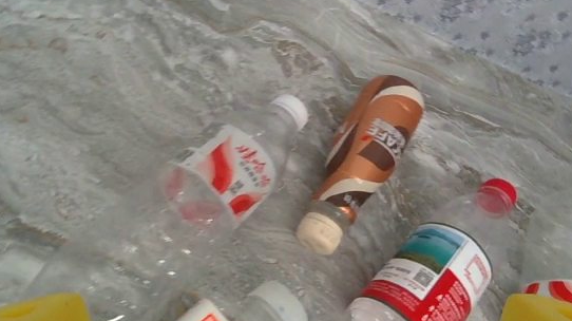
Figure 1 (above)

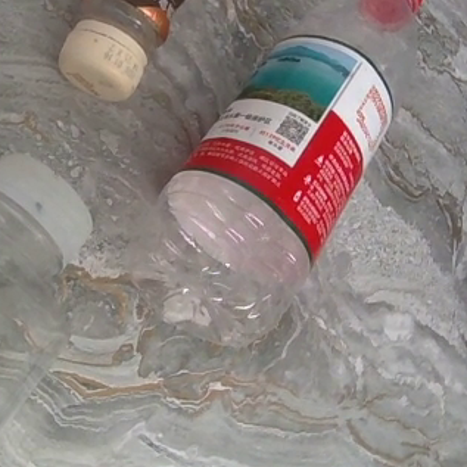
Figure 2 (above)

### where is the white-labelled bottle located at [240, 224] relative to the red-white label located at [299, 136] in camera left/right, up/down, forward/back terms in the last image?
left 24 mm, down 32 mm, back 21 mm

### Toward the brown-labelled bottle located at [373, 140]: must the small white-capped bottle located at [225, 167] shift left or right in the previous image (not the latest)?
right

